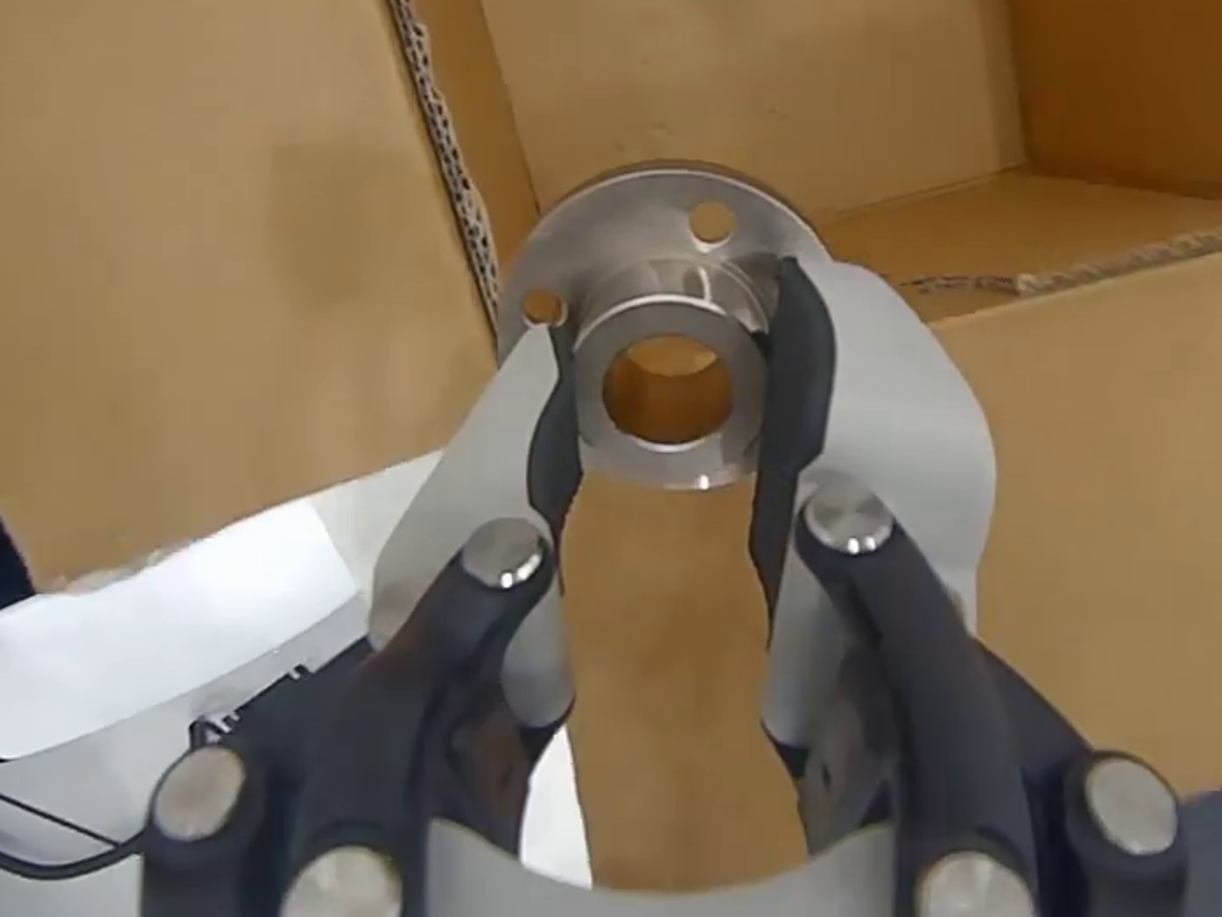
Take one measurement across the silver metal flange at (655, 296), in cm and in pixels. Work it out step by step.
Real size ~ 5.1 cm
Edges: (598, 467), (700, 166)
Size in pixels = sqrt((700 - 598)**2 + (467 - 166)**2) = 318 px
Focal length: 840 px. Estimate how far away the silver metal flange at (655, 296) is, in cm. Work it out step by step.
Depth = focal length * real size / size in pixels = 840 * 5.1 / 318 = 13.5 cm
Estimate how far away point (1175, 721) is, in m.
0.166
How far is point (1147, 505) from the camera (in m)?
0.192
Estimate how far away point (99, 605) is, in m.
0.629
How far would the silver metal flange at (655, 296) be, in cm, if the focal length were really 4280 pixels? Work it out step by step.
Depth = focal length * real size / size in pixels = 4280 * 5.1 / 318 = 68.6 cm
